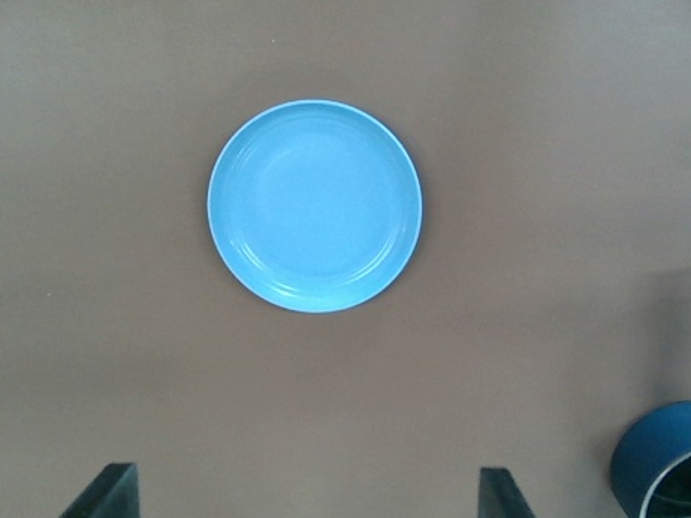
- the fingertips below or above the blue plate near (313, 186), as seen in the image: below
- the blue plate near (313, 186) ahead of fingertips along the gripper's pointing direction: 40.0 cm
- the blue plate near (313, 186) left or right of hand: left
